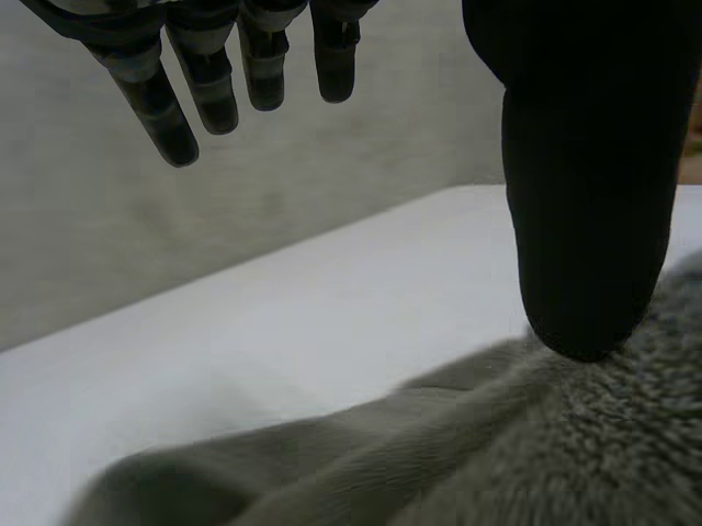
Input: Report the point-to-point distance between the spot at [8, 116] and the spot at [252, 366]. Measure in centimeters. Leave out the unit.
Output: 38.0
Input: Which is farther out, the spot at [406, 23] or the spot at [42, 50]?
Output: spot at [406, 23]
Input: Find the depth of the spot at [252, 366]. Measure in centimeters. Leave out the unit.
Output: 34.5
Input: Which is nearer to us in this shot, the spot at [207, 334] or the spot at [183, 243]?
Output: spot at [207, 334]
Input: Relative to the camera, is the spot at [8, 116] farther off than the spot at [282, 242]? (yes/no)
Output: no
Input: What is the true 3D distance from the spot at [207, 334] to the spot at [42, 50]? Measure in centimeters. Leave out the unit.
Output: 35.4
